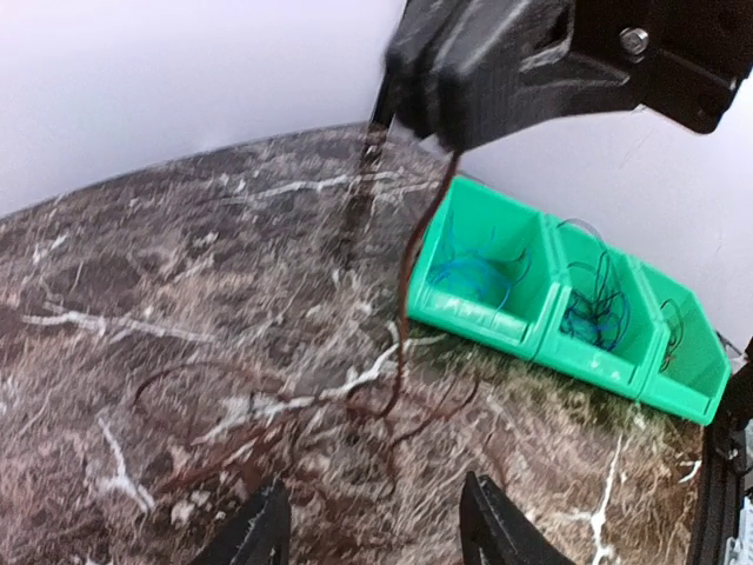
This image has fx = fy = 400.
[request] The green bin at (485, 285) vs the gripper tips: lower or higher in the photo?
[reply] higher
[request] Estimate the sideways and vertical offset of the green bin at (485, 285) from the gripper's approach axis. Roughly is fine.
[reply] right 12 cm, down 8 cm
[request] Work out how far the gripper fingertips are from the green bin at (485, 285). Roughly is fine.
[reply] 35 cm
